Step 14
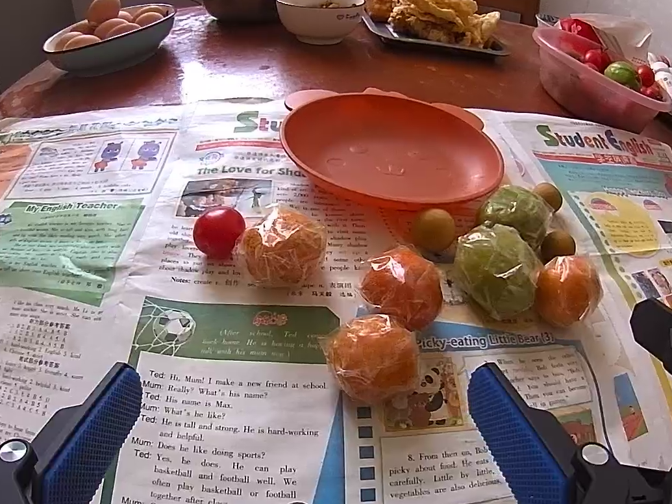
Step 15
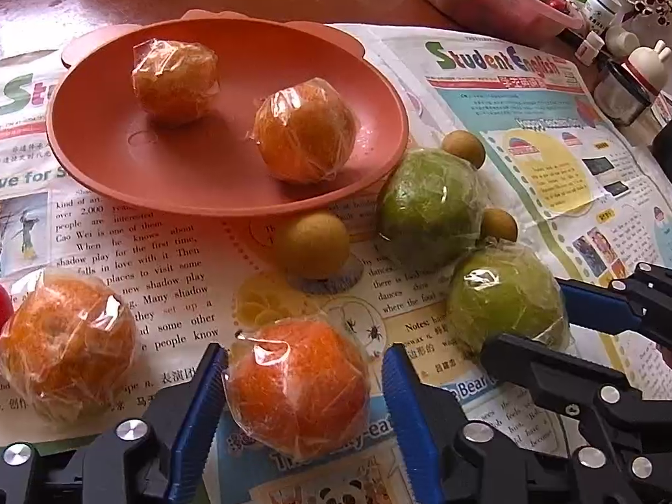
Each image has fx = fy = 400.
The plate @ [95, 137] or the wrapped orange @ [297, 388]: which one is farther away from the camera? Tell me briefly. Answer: Looks like the plate.
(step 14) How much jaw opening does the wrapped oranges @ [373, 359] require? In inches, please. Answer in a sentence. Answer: I'd estimate 1.4 inches.
